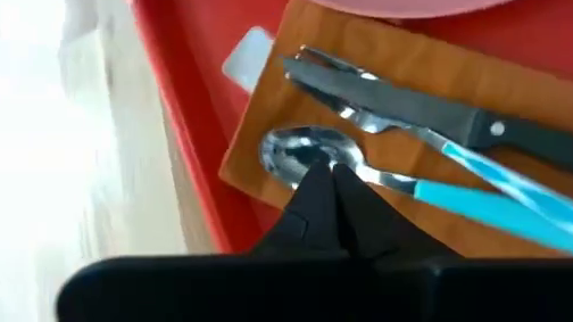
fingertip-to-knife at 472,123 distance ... 8.8 cm
